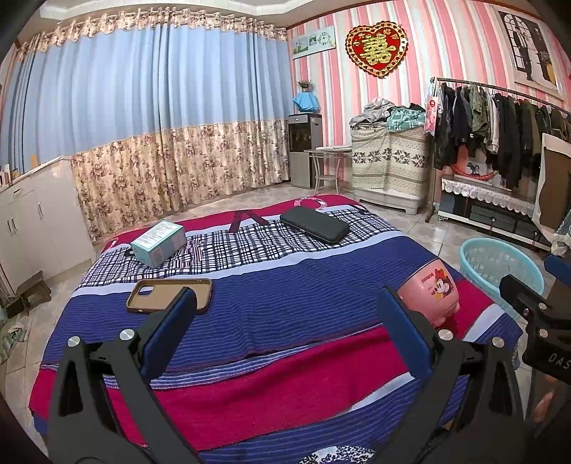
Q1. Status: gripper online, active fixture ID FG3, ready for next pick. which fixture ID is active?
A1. The active fixture ID is FG3.

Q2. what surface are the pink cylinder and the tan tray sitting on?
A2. They're on a large striped cloth in blue, red and white.

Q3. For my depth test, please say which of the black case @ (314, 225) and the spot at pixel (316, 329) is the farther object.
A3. the black case @ (314, 225)

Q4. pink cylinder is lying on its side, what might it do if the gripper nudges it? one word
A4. Roll

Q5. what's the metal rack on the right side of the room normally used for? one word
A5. Hanging

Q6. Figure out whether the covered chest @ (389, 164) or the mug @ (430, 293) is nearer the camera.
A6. the mug

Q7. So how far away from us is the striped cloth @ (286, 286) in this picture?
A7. 332 millimetres

